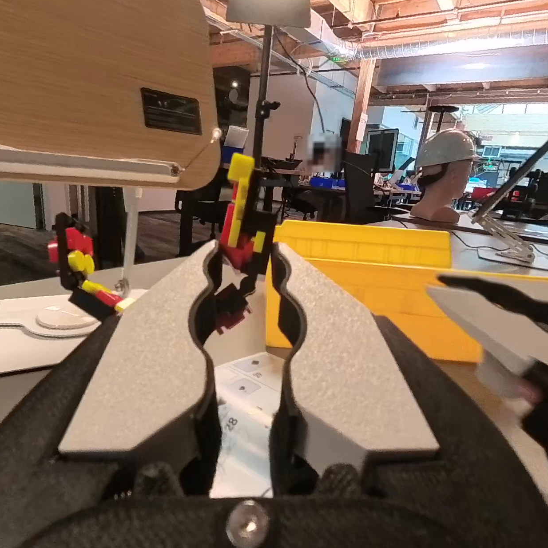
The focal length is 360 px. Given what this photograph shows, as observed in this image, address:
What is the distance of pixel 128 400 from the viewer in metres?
0.070

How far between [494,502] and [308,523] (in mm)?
31

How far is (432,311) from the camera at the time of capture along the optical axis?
361mm

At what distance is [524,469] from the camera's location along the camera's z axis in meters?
0.064

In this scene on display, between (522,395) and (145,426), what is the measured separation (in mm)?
213

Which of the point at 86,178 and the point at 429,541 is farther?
the point at 86,178

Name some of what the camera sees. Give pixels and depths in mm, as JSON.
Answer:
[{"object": "yellow bin", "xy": [355, 272], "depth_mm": 340}, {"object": "wooden book stand", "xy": [10, 41], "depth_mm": 282}, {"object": "model", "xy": [76, 265], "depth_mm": 129}]

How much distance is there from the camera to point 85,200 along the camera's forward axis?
14.393 ft

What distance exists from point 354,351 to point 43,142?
33.0cm

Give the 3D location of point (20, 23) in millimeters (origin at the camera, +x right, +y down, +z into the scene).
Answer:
(-210, -206, 286)

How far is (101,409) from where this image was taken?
6.8 cm

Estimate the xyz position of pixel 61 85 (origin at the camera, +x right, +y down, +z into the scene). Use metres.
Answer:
(-0.189, -0.166, 0.308)

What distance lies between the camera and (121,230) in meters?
2.673

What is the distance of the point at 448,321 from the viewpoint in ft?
1.204

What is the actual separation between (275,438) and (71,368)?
0.584 feet

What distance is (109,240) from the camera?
262.4 centimetres
